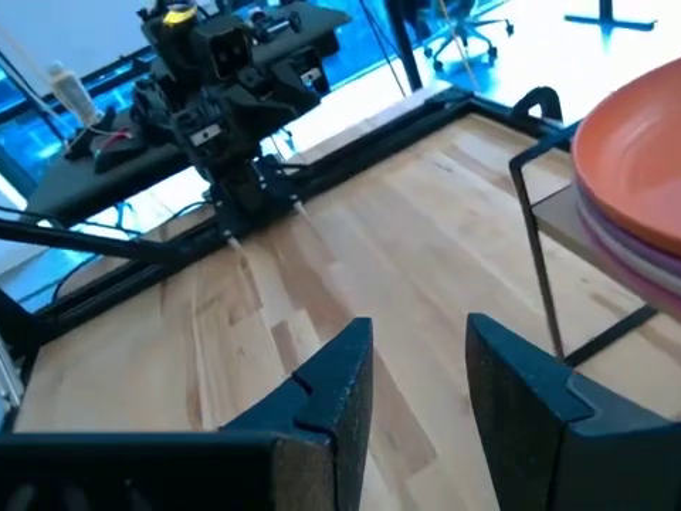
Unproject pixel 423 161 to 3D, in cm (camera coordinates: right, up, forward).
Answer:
(12.2, 13.7, 66.0)

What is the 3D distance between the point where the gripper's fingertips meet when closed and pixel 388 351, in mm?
322

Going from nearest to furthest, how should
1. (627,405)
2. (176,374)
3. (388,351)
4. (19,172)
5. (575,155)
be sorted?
1. (627,405)
2. (575,155)
3. (388,351)
4. (176,374)
5. (19,172)

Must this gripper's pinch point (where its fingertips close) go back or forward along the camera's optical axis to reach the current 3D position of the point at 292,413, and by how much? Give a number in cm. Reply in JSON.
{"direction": "back", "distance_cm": 4.6}

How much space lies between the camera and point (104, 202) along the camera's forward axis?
0.964 m

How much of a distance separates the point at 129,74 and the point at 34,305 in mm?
2707

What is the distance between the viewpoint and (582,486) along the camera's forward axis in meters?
0.054

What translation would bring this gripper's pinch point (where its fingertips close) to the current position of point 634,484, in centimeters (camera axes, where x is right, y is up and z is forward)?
(1.1, -0.5, -6.3)

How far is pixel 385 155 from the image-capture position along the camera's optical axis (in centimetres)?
70.9

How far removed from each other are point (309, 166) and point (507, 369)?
0.678m

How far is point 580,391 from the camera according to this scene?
66 millimetres

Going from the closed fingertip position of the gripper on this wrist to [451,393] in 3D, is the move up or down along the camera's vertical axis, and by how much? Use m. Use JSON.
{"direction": "down", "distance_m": 0.092}

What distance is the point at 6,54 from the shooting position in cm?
280.6

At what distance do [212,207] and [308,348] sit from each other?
0.419 meters

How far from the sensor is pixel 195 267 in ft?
2.221

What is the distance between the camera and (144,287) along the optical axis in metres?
0.685

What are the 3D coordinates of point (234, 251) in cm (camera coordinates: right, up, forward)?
(-14.9, 0.5, 67.0)

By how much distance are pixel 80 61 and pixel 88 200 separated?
2.446 metres

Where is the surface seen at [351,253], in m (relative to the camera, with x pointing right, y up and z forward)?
(0.014, 0.002, 0.558)

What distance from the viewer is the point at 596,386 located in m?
0.067

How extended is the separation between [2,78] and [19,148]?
448 millimetres

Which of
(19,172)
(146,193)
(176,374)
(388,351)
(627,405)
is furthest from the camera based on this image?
(19,172)

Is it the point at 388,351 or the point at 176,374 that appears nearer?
the point at 388,351

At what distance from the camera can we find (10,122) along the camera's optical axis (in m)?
3.180

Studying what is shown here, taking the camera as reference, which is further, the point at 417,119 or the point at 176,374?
the point at 417,119

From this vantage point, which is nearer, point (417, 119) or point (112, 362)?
point (112, 362)

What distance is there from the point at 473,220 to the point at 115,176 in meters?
0.752
